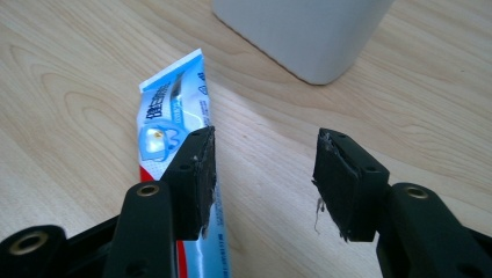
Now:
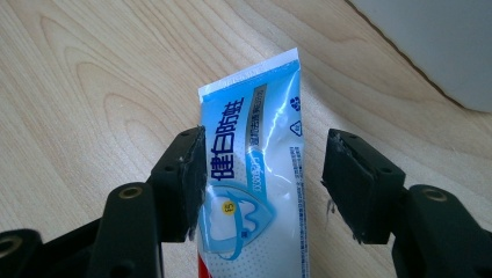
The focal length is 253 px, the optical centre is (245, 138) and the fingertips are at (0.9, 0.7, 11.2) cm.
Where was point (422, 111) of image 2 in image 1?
[287, 88]
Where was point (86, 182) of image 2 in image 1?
[48, 152]
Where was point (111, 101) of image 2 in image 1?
[71, 96]
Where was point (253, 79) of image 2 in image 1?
[175, 70]
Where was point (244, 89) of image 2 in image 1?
[170, 77]
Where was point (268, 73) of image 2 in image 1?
[184, 64]
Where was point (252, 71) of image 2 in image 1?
[174, 65]
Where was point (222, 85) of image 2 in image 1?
[155, 78]
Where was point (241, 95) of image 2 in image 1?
[168, 81]
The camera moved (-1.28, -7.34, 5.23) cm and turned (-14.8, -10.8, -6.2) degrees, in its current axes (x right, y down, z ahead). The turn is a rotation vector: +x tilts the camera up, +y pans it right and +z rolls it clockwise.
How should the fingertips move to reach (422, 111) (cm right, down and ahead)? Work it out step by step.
Same point in image 1: (287, 88)
Lens distortion: small
Without the rotation = (287, 88) rotated by (14.8, 10.8, 6.2) degrees = (355, 18)
Parallax in y = 18 − 111 = -93 px
Pixels from centre = 18 − 138 = -120 px
Depth = (focal length × move down − pixels from centre × move ahead) / parallax = (253 × (-7.34) − (-120) × 5.23) / (-93) = (-1857.02 − (-627.6)) / (-93) = -1229.42 / (-93) = 13.2 cm
Right of the camera ≈ 9.4 cm
Down from the camera ≈ -1.4 cm
Offset = (right, down, depth) − fingertips = (9.4, -1.4, 13.2) − (0.9, 0.7, 11.2) = (8.5, -2.1, 2.0) cm
Would the fingertips close on that exact spot? no
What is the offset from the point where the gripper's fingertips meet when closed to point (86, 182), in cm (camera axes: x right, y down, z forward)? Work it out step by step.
Same point in image 1: (48, 152)
Lens distortion: small
Without the rotation = (48, 152) rotated by (14.8, 10.8, 6.2) degrees = (114, 71)
Parallax in y = 71 − 182 = -111 px
Pixels from centre = 71 − 138 = -67 px
Depth = (focal length × move down − pixels from centre × move ahead) / parallax = (253 × (-7.34) − (-67) × 5.23) / (-111) = (-1857.02 − (-350.41)) / (-111) = -1506.61 / (-111) = 13.6 cm
Right of the camera = (x − centre x) × depth / focal length = (86 − 245) × 13.6 / 253 = -8.5 cm
Down from the camera = (y − centre y) × depth / focal length = (182 − 138) × 13.6 / 253 = 2.4 cm
Offset = (right, down, depth) − fingertips = (-8.5, 2.4, 13.6) − (0.9, 0.7, 11.2) = (-9.4, 1.7, 2.4) cm
Would the fingertips close on that exact spot? no
